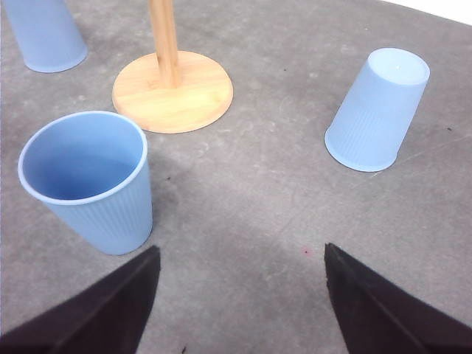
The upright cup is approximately 10.8 centimeters in width.
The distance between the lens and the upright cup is 28.9 centimeters.
